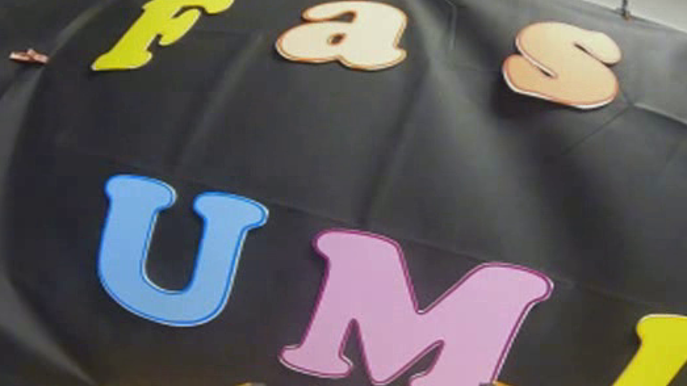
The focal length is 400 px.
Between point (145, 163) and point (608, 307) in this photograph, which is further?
point (145, 163)

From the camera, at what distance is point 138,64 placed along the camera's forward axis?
672 mm

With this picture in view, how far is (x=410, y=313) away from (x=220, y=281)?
315mm

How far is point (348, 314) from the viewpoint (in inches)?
23.00

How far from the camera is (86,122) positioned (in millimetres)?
631

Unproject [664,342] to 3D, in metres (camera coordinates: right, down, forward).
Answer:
(0.570, 0.268, 0.473)

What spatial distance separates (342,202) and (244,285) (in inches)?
8.64

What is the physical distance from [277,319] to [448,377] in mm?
295

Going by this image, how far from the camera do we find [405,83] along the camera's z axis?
624 millimetres

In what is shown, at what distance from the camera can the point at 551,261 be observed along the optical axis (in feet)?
1.781

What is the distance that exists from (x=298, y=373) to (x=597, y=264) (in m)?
0.532

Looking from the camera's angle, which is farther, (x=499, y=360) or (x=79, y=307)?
(x=79, y=307)

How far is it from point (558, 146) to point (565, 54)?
0.208m

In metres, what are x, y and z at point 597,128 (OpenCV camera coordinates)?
(0.410, -0.144, 0.548)

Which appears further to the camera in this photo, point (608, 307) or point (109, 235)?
point (109, 235)

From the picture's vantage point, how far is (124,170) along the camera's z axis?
668 mm

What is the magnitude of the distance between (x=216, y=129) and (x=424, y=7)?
1.527 ft

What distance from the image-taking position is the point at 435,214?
58.5 cm

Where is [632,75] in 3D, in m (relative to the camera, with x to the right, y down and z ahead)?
(0.518, -0.284, 0.548)

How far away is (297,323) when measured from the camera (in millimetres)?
598

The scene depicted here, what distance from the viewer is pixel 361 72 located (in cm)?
64.0
